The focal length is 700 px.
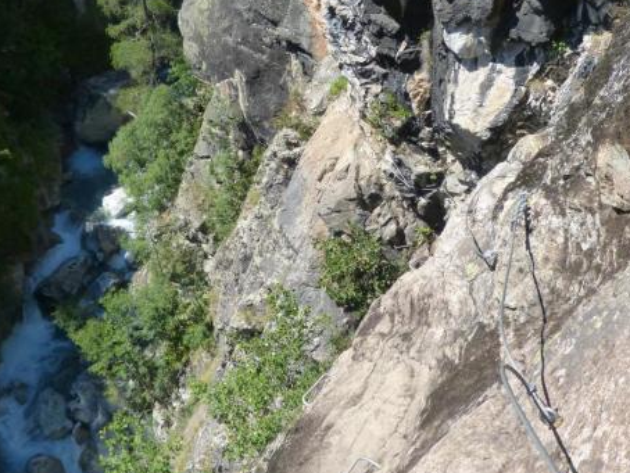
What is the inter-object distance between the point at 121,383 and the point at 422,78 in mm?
10602

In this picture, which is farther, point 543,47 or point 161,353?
point 161,353

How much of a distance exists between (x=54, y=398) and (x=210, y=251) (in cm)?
514

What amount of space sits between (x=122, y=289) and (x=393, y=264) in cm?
966

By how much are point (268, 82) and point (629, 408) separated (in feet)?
45.8

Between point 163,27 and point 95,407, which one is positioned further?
point 163,27

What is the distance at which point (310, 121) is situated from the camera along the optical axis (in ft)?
49.4

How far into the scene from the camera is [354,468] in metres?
6.64

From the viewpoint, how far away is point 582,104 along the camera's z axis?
615 cm

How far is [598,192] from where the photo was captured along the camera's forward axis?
549 centimetres

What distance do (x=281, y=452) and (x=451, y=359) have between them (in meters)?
2.22

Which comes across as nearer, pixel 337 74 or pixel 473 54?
pixel 473 54

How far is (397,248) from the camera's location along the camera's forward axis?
1249 centimetres

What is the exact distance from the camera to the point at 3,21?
76.7ft

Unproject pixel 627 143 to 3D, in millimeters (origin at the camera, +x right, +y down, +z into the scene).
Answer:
(2391, -711, 5273)

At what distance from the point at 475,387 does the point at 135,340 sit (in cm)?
1245

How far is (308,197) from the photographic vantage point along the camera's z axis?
44.3 ft

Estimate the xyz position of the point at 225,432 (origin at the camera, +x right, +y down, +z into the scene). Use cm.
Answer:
(-150, 327, 1198)

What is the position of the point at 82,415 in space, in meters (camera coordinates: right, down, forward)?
(-5.53, 4.24, 17.00)

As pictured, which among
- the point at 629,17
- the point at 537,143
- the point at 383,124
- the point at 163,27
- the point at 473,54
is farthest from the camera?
the point at 163,27

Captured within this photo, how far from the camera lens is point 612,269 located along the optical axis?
5.14 m

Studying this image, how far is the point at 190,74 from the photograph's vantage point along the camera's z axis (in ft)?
65.4

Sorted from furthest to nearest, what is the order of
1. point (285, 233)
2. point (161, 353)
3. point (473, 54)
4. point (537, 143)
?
1. point (161, 353)
2. point (285, 233)
3. point (473, 54)
4. point (537, 143)
